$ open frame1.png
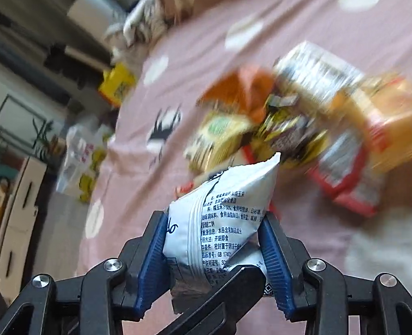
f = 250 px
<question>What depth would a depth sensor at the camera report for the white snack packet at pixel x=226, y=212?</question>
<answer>About 10.2 cm</answer>
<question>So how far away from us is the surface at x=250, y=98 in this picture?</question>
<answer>About 21.7 cm</answer>
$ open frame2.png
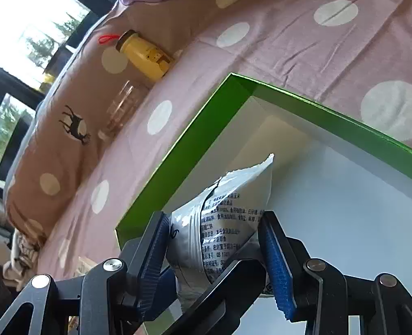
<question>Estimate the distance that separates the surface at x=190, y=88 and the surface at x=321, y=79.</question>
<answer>About 22.8 cm</answer>
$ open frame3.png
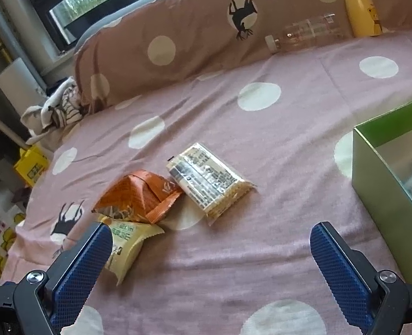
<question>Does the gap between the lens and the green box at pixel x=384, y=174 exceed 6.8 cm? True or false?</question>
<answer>True</answer>
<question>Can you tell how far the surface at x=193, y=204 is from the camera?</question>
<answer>About 27.7 cm</answer>
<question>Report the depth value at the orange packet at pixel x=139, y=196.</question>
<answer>About 23.9 cm</answer>
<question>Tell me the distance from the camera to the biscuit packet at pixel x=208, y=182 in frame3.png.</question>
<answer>About 26.7 cm</answer>
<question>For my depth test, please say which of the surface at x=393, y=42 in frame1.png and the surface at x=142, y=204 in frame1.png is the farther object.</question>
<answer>The surface at x=142, y=204 in frame1.png</answer>
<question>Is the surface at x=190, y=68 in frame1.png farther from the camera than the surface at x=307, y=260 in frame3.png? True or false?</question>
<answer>True</answer>
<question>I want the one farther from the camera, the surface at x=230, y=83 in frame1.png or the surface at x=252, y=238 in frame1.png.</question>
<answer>The surface at x=230, y=83 in frame1.png</answer>
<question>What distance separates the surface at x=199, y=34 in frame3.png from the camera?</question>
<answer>About 49.3 cm</answer>
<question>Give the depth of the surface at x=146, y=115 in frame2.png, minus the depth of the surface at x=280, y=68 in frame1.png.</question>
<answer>23.2 cm</answer>
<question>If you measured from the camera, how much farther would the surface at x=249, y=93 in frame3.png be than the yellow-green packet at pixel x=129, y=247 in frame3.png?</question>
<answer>About 14.1 cm</answer>
